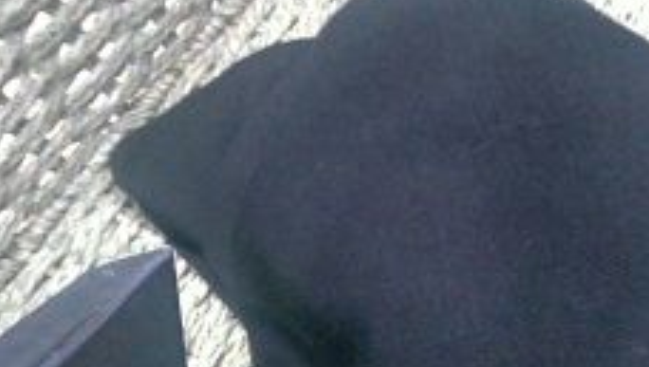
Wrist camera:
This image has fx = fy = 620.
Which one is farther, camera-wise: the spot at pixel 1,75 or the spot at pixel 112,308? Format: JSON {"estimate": "spot at pixel 1,75"}
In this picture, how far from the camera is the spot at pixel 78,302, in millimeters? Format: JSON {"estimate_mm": 77}
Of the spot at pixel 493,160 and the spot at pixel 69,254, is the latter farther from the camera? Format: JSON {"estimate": true}
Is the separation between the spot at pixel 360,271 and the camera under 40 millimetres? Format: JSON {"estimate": false}
